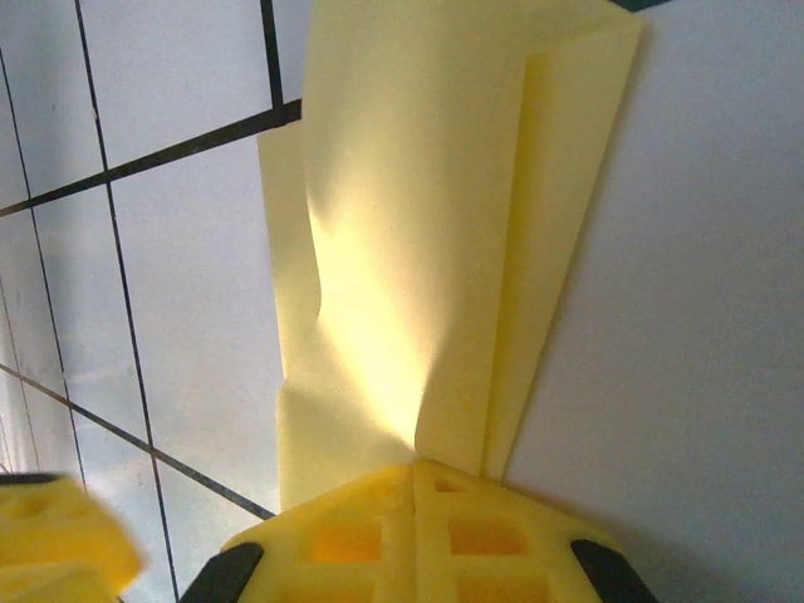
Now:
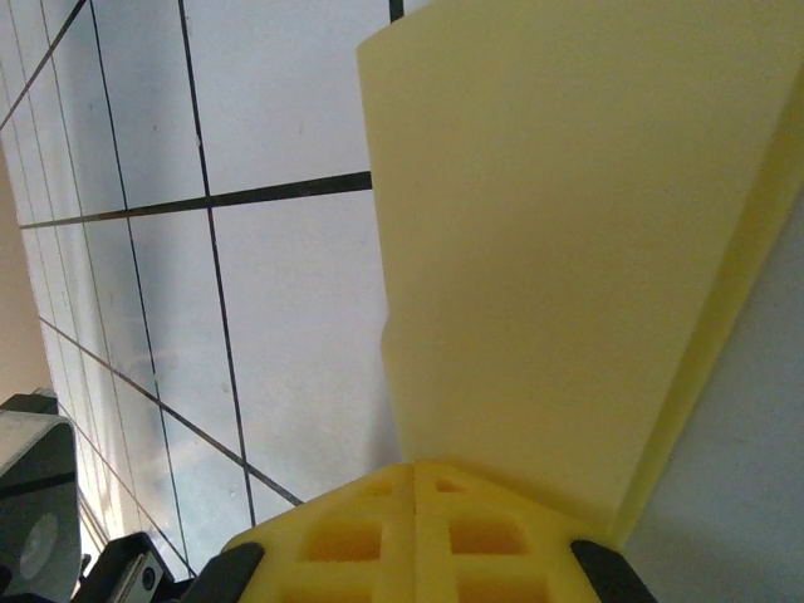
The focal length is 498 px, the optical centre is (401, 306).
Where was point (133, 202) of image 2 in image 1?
[36, 190]
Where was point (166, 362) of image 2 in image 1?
[73, 356]
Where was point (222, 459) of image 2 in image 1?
[131, 450]
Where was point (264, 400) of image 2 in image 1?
[167, 375]
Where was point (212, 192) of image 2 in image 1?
[110, 165]
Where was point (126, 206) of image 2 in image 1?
[29, 195]
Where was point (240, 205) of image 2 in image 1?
[136, 173]
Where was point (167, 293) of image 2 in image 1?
[72, 281]
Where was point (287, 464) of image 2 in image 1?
[190, 440]
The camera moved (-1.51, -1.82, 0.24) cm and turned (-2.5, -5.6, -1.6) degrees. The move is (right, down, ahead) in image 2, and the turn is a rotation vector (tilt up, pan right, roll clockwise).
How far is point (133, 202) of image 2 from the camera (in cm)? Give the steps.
Same point in image 1: (36, 190)
Lens distortion: small
Corrected for the turn = (36, 190) rotated by (2.5, 5.6, 1.6) degrees = (106, 166)
Shift in y = 166 - 202 = -36 px
Pixels from centre = 166 - 306 = -140 px
Depth = (focal length · move down - pixels from centre · move ahead) / shift = (498 · (-1.82) - (-140) · 0.24) / (-36) = (-906.36 - (-33.6)) / (-36) = -872.76 / (-36) = 24.2 cm
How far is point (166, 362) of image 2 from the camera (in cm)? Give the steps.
Same point in image 1: (73, 356)
Lens distortion: small
Corrected for the turn = (73, 356) rotated by (2.5, 5.6, 1.6) degrees = (139, 324)
Shift in y = 324 - 362 = -38 px
Pixels from centre = 324 - 306 = 18 px
Depth = (focal length · move down - pixels from centre · move ahead) / shift = (498 · (-1.82) - 18 · 0.24) / (-38) = (-906.36 - 4.32) / (-38) = -910.68 / (-38) = 24.0 cm
